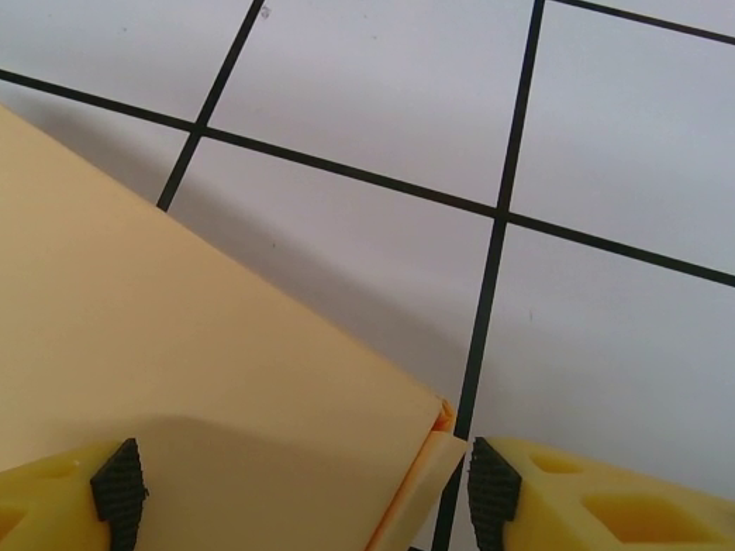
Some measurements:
Operator: Need the left-right offset of the paper box located at (95, 302) wrt the fingertips. (in m) Use a full sentence.
Robot: The left-right offset of the paper box located at (95, 302) with respect to the end effector is 0.041 metres left.
Operator: What forward advance puts the fingertips level with the paper box located at (95, 302), in m? Use a full sentence.
Robot: Only counting the approach direction, the paper box located at (95, 302) is forward of the fingertip plane by 0.026 metres.
Operator: In this wrist-cam shot, should you move up or down to point straight at the paper box located at (95, 302)? Use a full sentence.
Robot: Judging by the wrist camera, the tool tip reaches alignment with the paper box located at (95, 302) by moving up.
